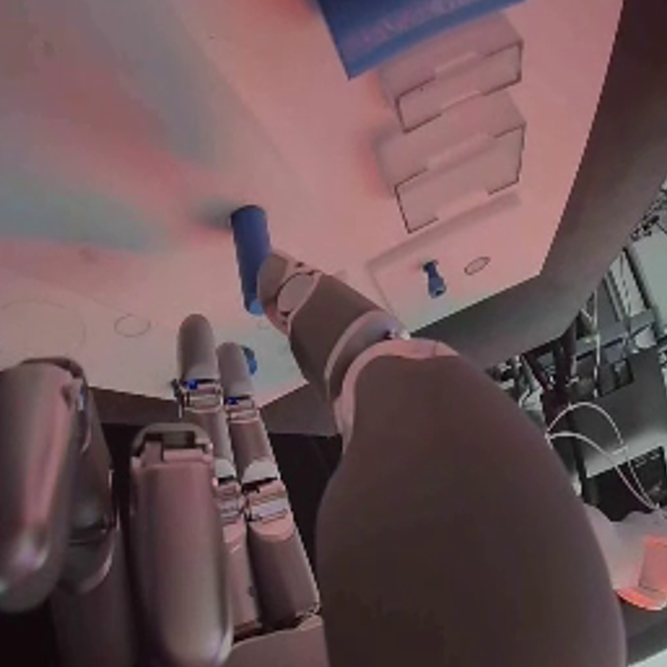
Prompt: How much is the distance from the white task board at 102,89 to point 182,146?
a) 56 mm b) 17 mm c) 25 mm d) 37 mm
Response: d

Prompt: Could you figure out which of point 112,141 and point 164,167 is farther away?
a) point 112,141 b) point 164,167
Response: b

Prompt: Let me know whether the white task board at 102,89 is farther from the camera than 40 mm.
a) Yes b) No
Response: a

Prompt: Tell me the distance from the camera to the small blue peg at 250,245.
a) 101 mm b) 148 mm
Response: b

Prompt: From where this photo was taken, how far away is point 491,325?
a) 464 mm b) 258 mm c) 144 mm
Response: a

